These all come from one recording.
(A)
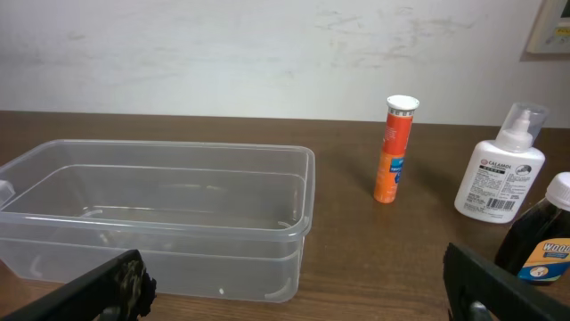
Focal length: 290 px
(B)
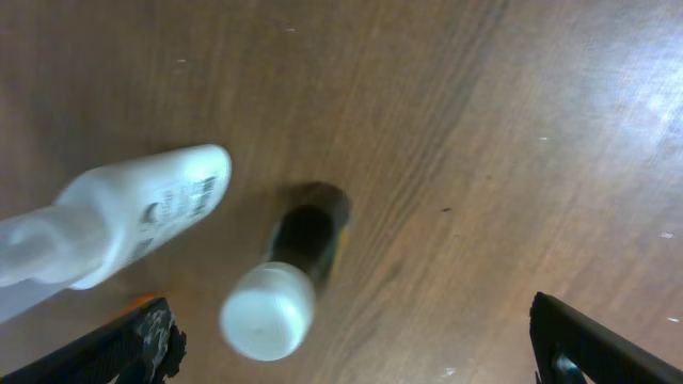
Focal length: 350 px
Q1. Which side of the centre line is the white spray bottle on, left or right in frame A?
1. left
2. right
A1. 2

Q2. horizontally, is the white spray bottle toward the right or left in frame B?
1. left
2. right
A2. 1

